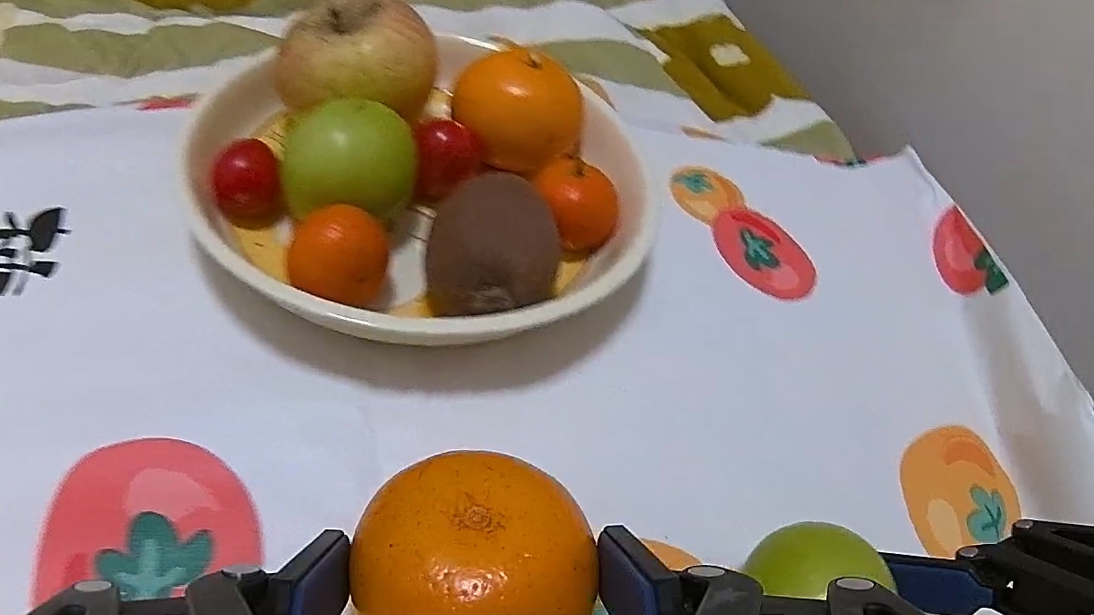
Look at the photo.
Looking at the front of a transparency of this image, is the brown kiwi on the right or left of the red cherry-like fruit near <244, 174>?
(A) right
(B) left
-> A
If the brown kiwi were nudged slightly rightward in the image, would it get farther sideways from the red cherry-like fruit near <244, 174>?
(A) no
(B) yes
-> B
